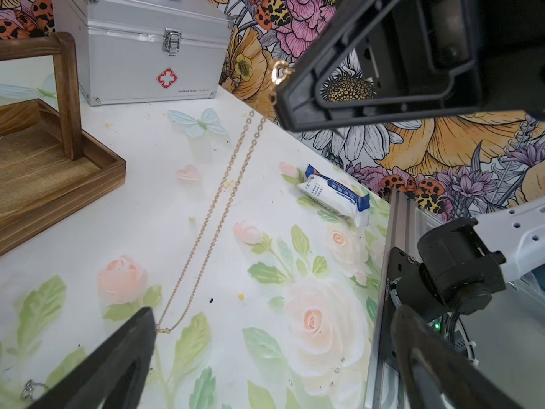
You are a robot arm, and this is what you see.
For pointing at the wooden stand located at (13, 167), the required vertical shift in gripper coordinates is down.
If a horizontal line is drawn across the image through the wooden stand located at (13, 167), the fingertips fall below it.
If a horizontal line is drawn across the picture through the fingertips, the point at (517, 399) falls below it.
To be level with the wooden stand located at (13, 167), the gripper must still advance 21.0 centimeters.
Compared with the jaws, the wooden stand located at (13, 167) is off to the left.
